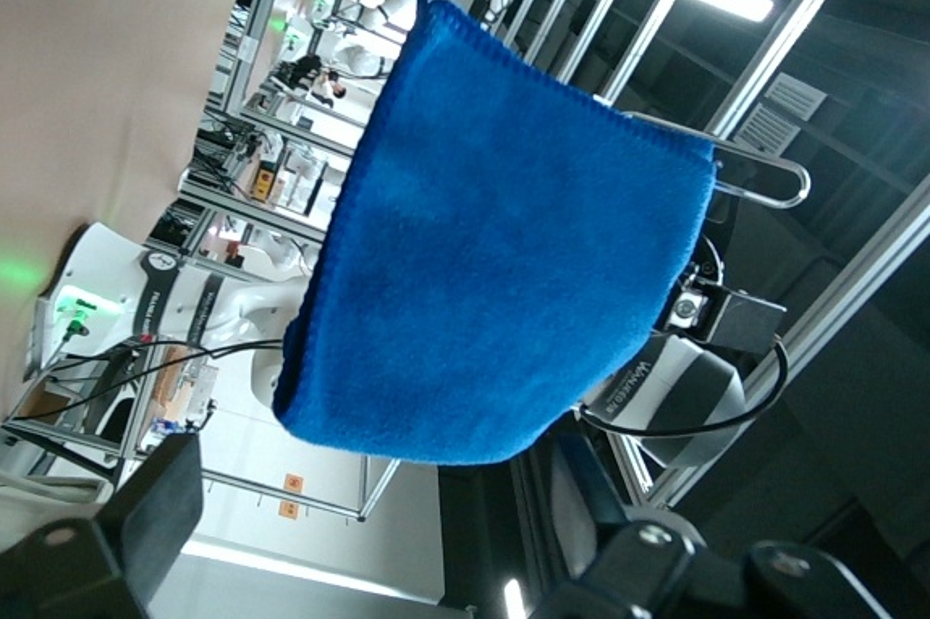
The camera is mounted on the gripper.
**Would you say the towel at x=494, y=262 is left or right of the gripper? Return JSON.**
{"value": "right"}

**In the gripper's frame of reference, is the towel up or down from the jaws' axis, and how much? I need it in centimeters. Return JSON. Use signs: + is down.**
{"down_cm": -5.6}

